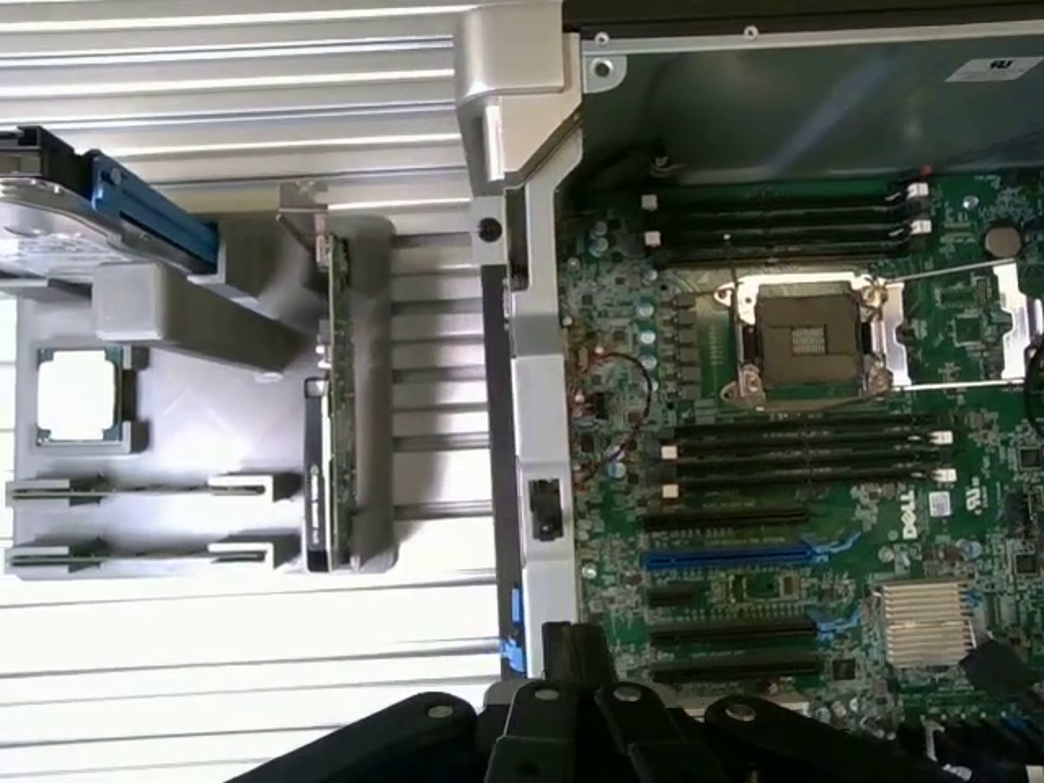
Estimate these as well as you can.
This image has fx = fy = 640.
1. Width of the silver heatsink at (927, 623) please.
Approximately 1.8 in
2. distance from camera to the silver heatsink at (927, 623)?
Approximately 13.6 in
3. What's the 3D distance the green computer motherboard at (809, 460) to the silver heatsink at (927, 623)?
Approximately 4.2 in
